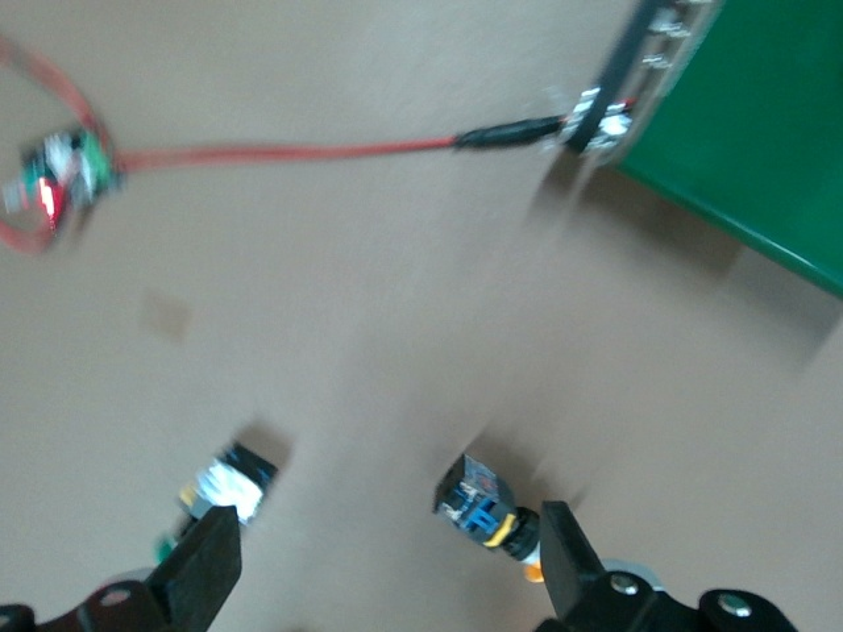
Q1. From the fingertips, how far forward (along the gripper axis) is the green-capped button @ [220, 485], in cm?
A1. About 12.6 cm along the axis.

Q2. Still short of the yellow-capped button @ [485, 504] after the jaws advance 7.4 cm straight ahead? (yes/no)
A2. yes

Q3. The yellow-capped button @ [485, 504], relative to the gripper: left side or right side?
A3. Should be right.

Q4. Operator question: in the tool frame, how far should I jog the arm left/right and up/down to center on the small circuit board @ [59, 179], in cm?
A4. Aligning the claw with the small circuit board @ [59, 179] in the gripper frame takes 19.6 cm to the left and 13.1 cm up.

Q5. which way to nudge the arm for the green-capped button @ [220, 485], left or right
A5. Left for the green-capped button @ [220, 485].

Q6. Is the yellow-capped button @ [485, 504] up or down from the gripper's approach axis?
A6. Go down.

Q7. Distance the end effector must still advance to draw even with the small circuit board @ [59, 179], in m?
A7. Close to 0.132 m.

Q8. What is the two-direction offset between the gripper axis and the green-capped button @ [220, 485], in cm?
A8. Move the gripper 10.8 cm to the left and 4.4 cm down.

